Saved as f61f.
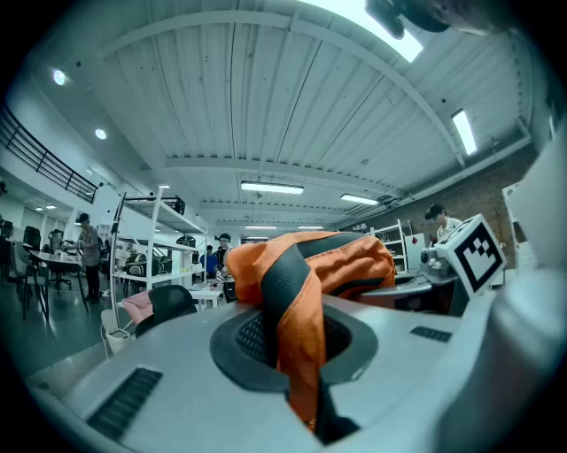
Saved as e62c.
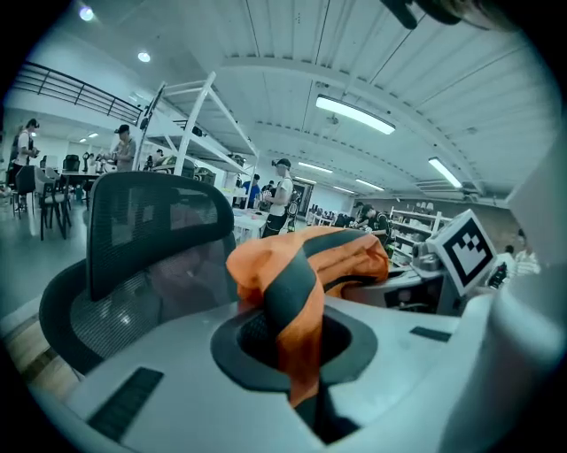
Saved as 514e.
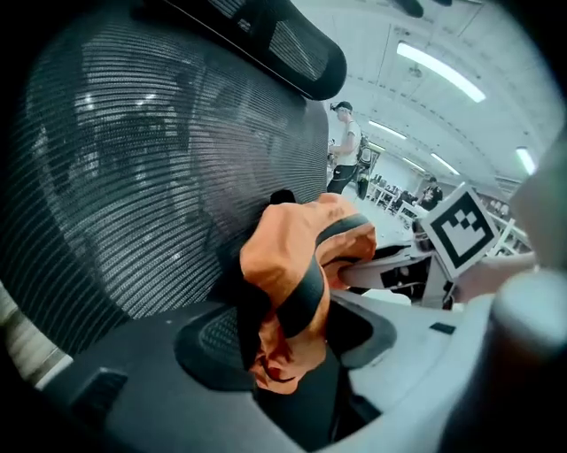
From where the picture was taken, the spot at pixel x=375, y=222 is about 3.0 m away.
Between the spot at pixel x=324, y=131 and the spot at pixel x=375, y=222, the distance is 3.4 m.
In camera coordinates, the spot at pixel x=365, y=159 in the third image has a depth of 1.4 m.
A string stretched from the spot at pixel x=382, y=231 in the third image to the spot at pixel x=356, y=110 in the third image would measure 4.0 m.
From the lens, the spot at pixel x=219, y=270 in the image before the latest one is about 0.4 m away.
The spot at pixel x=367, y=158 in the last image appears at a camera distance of 1.3 m.
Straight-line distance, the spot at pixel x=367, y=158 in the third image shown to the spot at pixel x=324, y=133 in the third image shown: 1.5 m.
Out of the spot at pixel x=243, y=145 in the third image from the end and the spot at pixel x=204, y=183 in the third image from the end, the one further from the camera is the spot at pixel x=204, y=183 in the third image from the end.
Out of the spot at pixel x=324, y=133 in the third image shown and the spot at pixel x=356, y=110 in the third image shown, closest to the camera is the spot at pixel x=324, y=133 in the third image shown.
